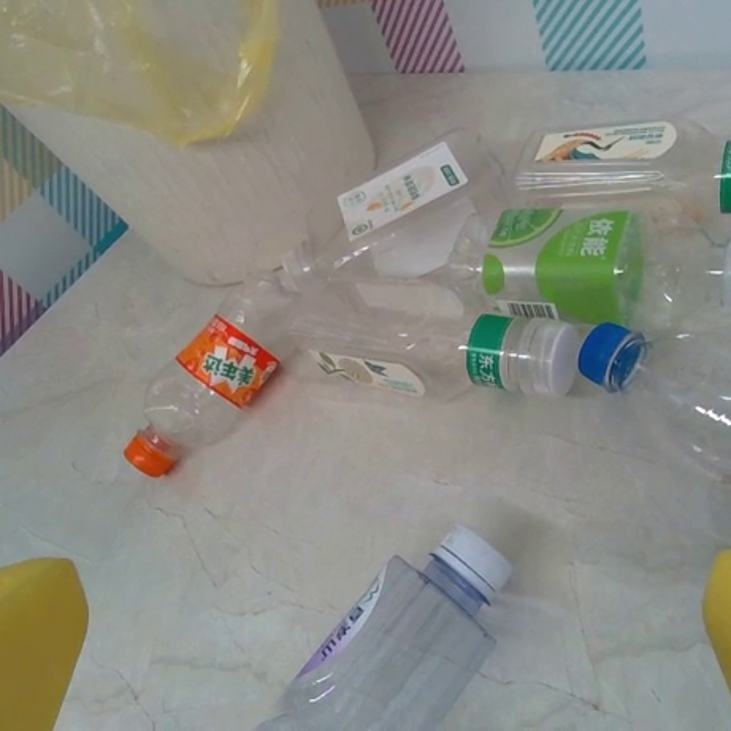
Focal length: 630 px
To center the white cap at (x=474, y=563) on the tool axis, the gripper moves 0.036 m to the right and 0.121 m down.
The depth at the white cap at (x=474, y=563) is 0.259 m.
